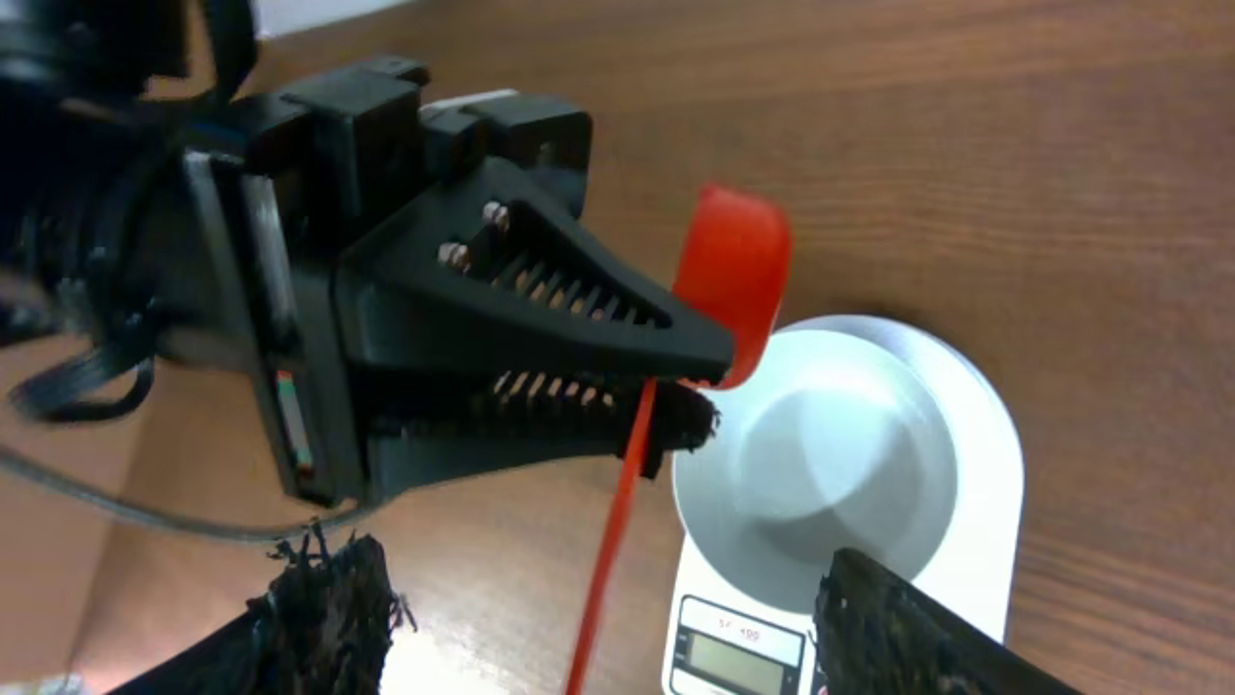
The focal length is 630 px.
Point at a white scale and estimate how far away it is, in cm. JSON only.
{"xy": [740, 647], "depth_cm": 32.4}
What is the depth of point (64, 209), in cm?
13.7
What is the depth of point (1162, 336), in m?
0.279
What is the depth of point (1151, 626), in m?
0.260
